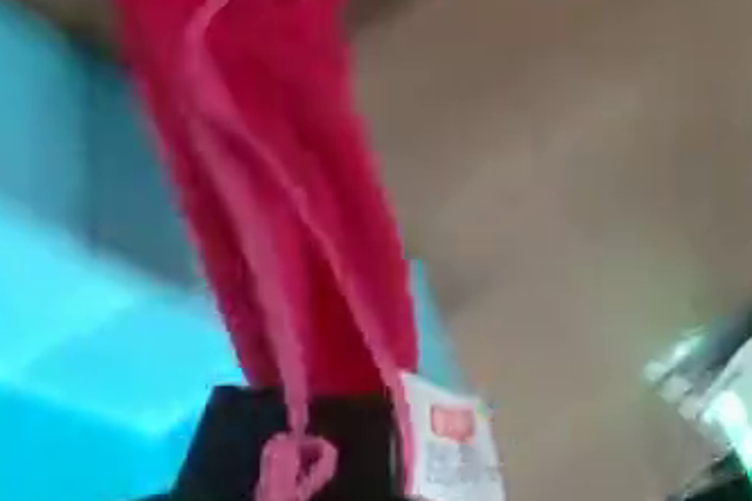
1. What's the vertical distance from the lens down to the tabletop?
It's 10.9 inches up.
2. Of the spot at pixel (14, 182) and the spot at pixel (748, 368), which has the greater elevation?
It's the spot at pixel (14, 182).
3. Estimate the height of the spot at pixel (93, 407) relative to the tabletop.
Its height is 0.0 inches.
